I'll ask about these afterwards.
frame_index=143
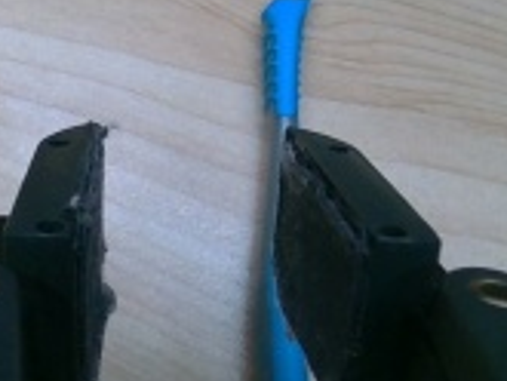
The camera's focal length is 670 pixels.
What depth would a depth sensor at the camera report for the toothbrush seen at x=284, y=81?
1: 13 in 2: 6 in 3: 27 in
2: 6 in

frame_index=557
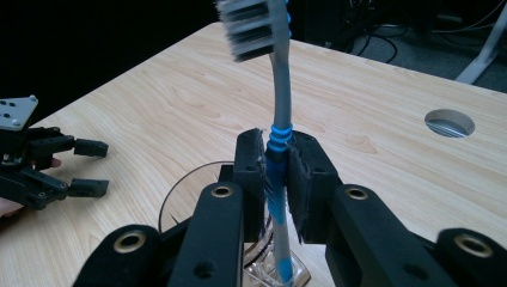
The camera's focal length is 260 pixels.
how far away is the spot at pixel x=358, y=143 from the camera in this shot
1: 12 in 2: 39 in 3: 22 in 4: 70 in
1: 12 in

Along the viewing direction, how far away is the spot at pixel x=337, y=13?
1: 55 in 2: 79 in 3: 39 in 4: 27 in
1: 55 in

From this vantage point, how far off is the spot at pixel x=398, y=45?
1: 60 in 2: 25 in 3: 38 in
1: 60 in

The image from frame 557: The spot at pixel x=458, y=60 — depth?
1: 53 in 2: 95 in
1: 53 in

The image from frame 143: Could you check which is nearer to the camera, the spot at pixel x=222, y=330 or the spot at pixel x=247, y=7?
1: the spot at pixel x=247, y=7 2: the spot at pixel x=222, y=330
2: the spot at pixel x=222, y=330

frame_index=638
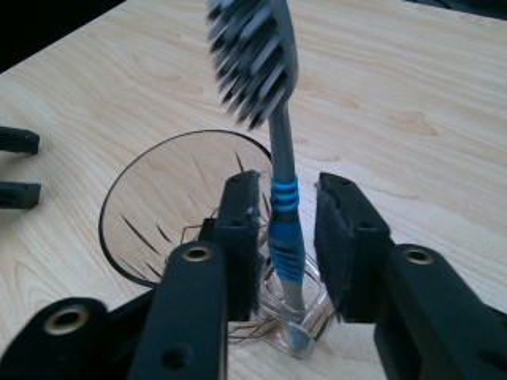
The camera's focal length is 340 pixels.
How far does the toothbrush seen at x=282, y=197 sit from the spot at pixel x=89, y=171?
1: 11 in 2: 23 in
1: 11 in

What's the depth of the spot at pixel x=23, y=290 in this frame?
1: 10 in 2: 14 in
1: 10 in

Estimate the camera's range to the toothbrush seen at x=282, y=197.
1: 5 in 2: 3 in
2: 3 in

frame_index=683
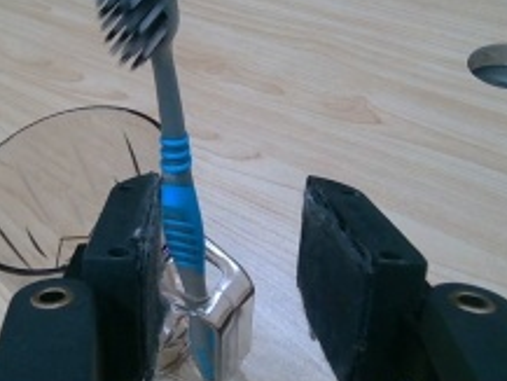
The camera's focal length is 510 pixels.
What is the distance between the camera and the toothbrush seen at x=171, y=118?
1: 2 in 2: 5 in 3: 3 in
2: 5 in

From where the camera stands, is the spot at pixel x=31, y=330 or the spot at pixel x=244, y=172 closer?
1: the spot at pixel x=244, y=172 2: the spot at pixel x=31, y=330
2: the spot at pixel x=31, y=330

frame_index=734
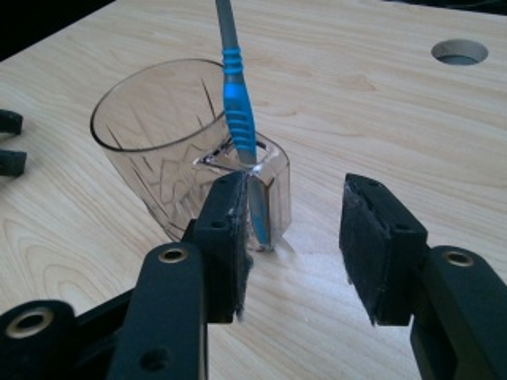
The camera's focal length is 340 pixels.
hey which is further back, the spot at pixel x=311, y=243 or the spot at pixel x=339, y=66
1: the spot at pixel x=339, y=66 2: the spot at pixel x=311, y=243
1: the spot at pixel x=339, y=66

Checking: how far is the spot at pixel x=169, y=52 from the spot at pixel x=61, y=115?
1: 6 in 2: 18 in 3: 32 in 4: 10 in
1: 6 in

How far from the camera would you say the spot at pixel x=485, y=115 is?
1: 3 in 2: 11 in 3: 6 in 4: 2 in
2: 11 in

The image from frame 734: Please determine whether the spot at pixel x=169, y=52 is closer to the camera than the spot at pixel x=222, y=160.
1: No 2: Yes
1: No

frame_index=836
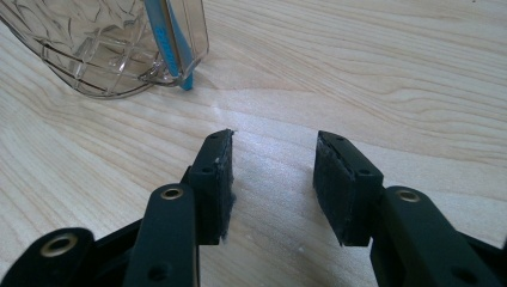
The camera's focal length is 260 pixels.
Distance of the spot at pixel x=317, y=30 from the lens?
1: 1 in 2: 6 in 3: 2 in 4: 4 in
2: 6 in

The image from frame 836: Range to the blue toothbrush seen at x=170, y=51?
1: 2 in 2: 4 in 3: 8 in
2: 4 in

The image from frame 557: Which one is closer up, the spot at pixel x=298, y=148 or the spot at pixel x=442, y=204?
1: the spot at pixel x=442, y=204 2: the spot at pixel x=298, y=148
2: the spot at pixel x=298, y=148

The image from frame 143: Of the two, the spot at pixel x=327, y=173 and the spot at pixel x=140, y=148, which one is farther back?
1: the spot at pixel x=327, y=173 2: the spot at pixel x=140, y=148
2: the spot at pixel x=140, y=148

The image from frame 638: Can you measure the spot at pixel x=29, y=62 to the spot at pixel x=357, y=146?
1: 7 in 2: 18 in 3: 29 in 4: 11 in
2: 18 in

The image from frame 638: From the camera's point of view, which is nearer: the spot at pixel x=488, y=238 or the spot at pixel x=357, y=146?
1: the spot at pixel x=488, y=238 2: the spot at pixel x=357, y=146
1: the spot at pixel x=488, y=238

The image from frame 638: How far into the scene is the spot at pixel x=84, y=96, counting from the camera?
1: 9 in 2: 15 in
2: 15 in

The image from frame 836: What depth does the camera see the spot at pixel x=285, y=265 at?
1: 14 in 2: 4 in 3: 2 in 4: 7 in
2: 4 in

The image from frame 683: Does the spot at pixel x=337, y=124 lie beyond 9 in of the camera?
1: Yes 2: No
1: Yes

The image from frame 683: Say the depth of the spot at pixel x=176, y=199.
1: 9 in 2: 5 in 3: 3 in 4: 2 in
2: 5 in

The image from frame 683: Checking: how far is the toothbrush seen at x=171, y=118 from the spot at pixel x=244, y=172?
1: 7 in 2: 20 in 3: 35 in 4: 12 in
1: 7 in

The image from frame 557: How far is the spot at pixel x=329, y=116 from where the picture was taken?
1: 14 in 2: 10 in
1: 14 in

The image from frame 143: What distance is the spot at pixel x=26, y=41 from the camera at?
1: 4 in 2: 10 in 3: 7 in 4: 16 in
3: 7 in

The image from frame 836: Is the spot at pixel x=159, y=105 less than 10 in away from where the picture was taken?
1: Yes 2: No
1: Yes

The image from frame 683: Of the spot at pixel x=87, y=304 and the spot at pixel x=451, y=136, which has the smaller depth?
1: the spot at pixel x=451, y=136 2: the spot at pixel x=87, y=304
2: the spot at pixel x=87, y=304

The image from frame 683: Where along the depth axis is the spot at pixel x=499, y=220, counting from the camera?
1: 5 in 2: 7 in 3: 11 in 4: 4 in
3: 11 in

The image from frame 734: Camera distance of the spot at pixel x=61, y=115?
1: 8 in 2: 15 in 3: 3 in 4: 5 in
2: 15 in

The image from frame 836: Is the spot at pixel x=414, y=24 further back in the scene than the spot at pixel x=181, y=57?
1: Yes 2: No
1: Yes

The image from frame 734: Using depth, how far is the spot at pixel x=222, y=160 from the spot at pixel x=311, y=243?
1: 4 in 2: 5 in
1: 4 in

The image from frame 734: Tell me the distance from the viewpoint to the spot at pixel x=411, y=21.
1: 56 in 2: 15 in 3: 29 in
2: 15 in

